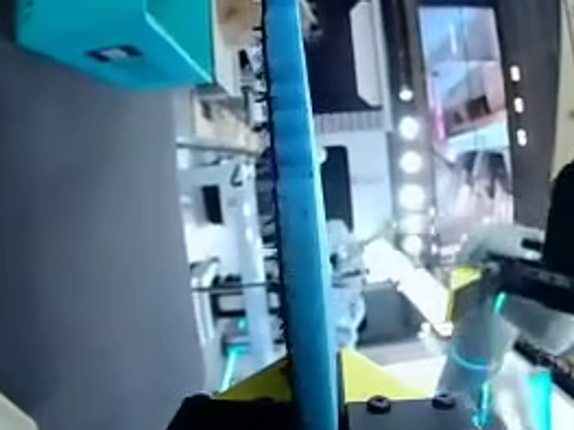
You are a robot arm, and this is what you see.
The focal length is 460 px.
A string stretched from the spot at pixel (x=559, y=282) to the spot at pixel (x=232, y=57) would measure 93.3 in.
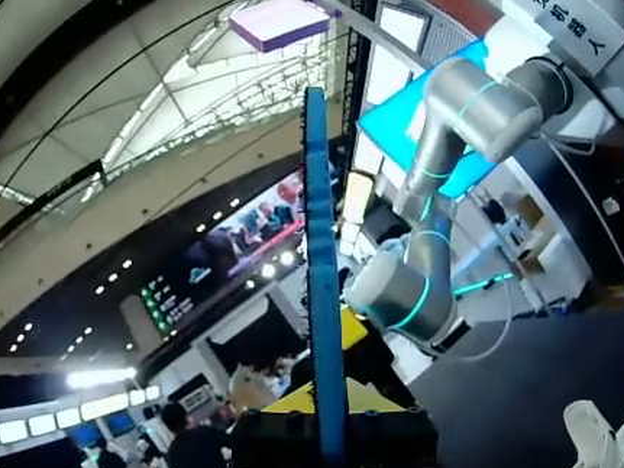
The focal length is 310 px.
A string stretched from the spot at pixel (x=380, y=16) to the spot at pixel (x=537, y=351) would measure 140.3 in.
